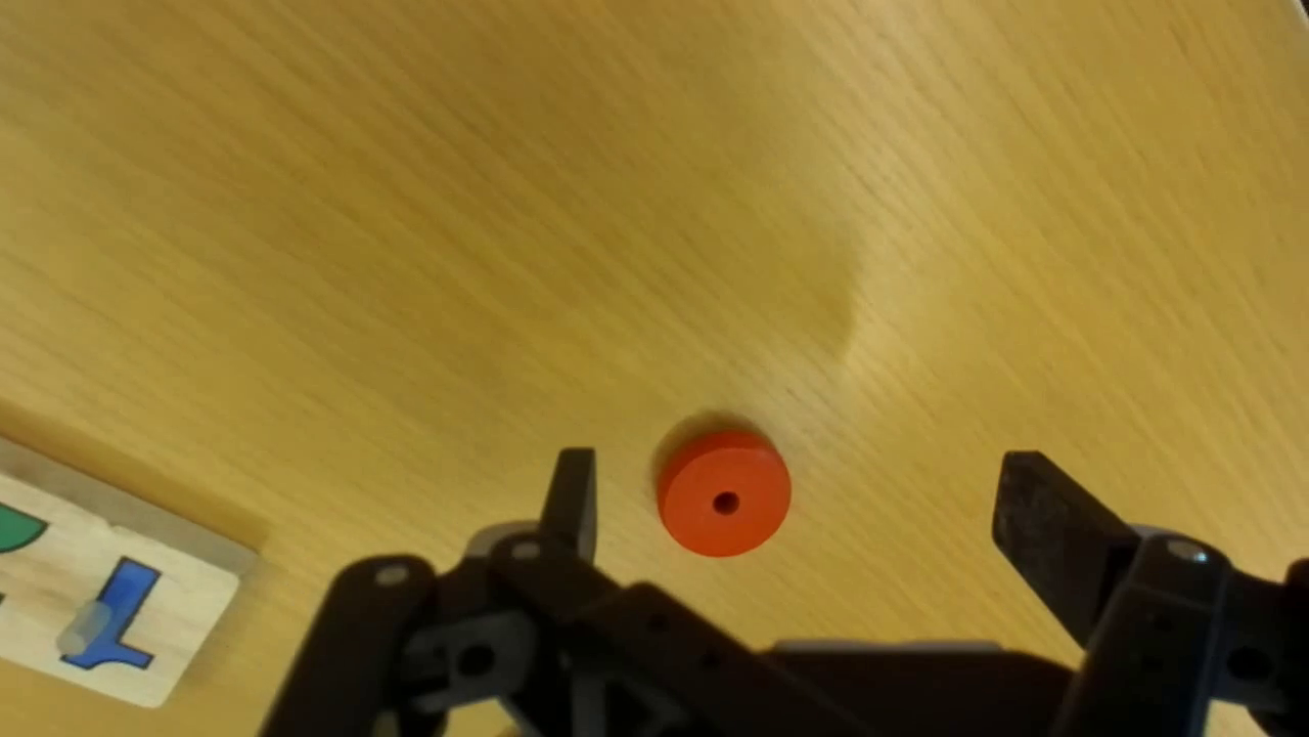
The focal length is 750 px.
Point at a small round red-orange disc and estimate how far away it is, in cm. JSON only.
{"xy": [724, 479], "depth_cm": 20.2}
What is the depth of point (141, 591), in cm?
19.2
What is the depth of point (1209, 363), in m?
0.214
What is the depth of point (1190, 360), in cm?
21.3
